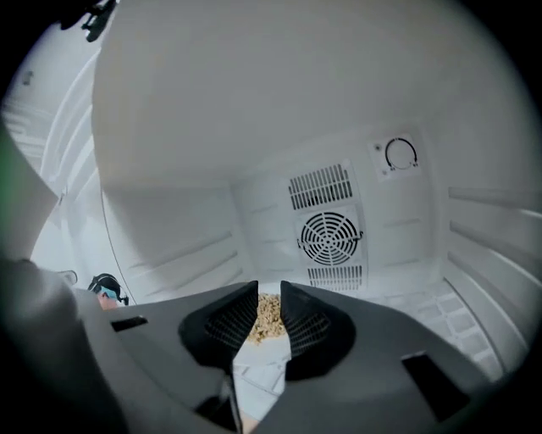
Can you tell how far the fridge at (170, 127) is from the camera? [cm] -> 6.9
The spot at pixel (285, 99): more than 20 centimeters from the lens or not? Return a boolean. -> false
how far the spot at pixel (280, 192) from the fridge at (170, 127)
[cm] -> 16.1
quick q: the spot at pixel (280, 192) under 50 centimeters from the cam? Return a boolean. -> true
What's the camera's distance to the spot at pixel (320, 233)? [cm] -> 17.1
Camera distance of the spot at pixel (352, 158)? [cm] -> 14.0
Is the spot at pixel (262, 272) nearer to the point the photo was taken from than the spot at pixel (220, 175)? Return a boolean. -> false
What distance is the spot at pixel (156, 196) from the camera at? [cm] -> 13.5
